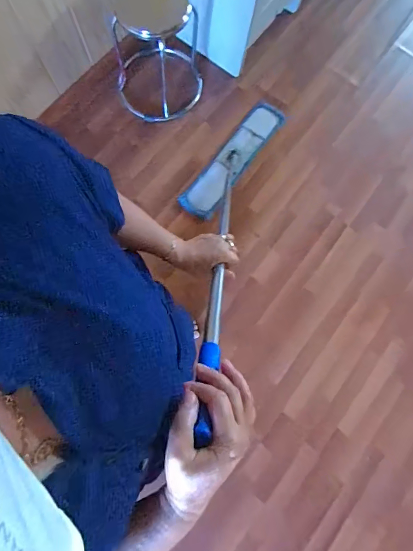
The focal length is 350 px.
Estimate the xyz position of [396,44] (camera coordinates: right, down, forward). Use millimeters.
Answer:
(855, -1041, 1505)

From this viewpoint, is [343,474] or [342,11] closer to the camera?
[343,474]

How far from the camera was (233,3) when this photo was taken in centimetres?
118.8

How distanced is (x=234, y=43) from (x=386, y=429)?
163.3 centimetres

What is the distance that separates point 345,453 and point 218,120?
1.415 metres

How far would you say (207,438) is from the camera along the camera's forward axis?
33.8cm

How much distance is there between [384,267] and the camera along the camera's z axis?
4.650ft

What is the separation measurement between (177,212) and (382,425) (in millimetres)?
1140

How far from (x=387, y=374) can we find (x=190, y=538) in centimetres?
94.0

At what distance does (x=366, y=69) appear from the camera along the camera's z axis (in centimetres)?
153.8

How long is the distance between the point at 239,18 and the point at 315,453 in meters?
1.653

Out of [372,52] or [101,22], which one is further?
[372,52]

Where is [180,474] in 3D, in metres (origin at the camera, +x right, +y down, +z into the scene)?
(-0.024, 0.177, 0.328)

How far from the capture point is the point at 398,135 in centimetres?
144.5

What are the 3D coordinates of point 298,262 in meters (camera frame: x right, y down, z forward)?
(0.360, -0.056, 1.382)

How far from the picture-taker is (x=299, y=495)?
4.379 ft

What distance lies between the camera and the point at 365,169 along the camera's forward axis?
1.425m

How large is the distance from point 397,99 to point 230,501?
1.745 m

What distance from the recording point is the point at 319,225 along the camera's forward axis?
137.2cm

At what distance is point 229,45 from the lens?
1.387 meters
